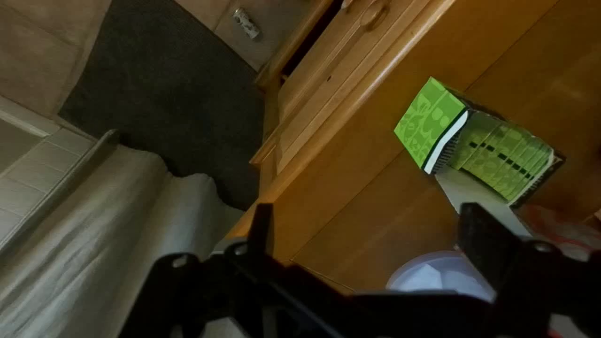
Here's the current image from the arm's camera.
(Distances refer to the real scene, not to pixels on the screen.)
The segment joining pixel 217,265 and pixel 249,49 has a length of 1.21 meters.
The depth of pixel 217,265 is 0.11 meters.
Between pixel 496,179 and pixel 171,112, the one that comes first in depth is pixel 496,179.
The camera depth at pixel 61,61 is 1.24 meters.
The camera is separated from pixel 249,49 by 1.22 meters.
The actual distance between pixel 110,113 and pixel 171,112 is close to 0.24 meters.
distance from pixel 496,179 to pixel 115,128 is roughly 1.41 meters
